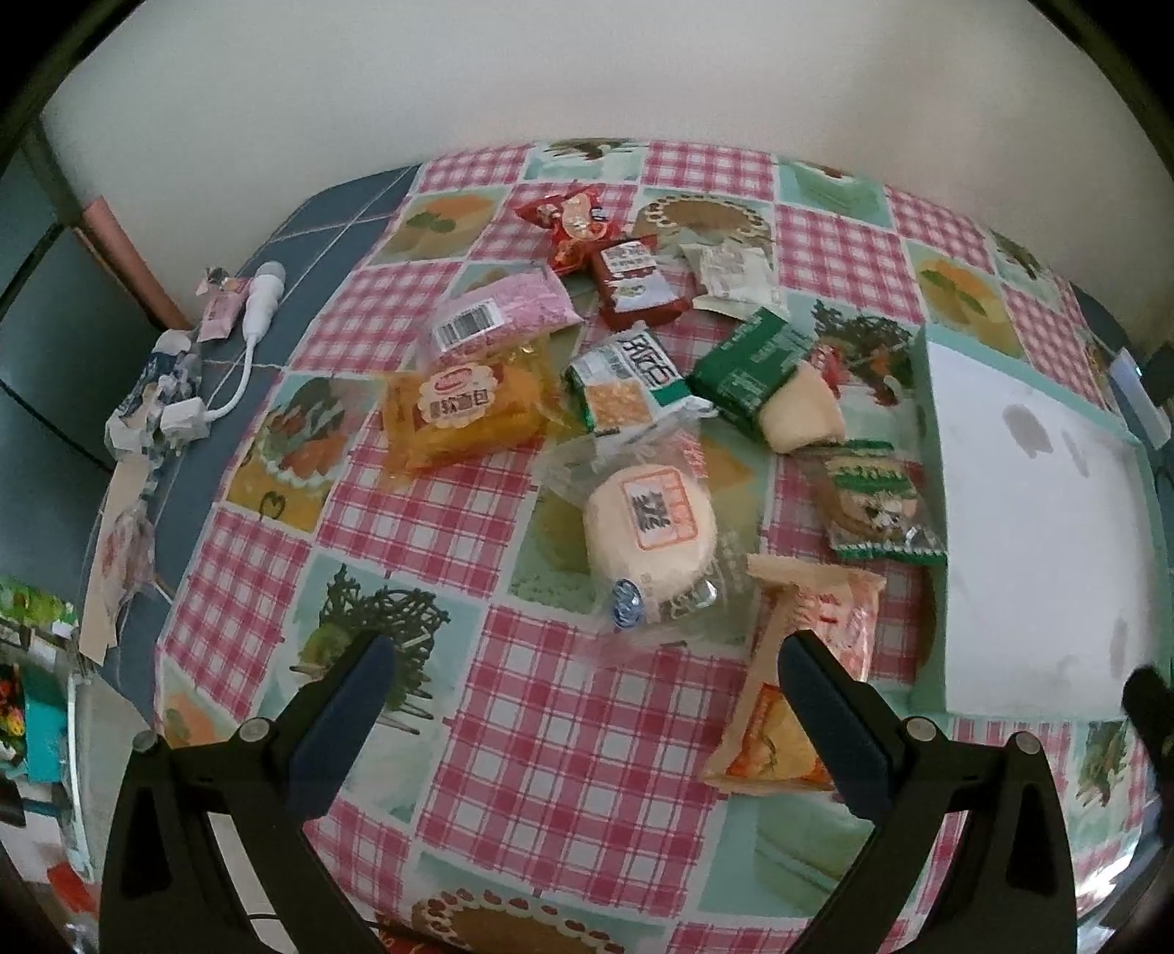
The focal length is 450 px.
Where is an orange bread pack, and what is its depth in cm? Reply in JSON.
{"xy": [467, 408], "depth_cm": 21.2}
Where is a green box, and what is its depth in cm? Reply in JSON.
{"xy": [756, 364], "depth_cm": 21.7}
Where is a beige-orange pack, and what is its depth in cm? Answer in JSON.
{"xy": [822, 612], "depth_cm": 14.9}
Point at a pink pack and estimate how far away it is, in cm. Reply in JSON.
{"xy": [500, 316], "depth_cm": 24.4}
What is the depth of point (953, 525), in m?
0.19
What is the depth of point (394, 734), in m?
0.18
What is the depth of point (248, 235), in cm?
60.4
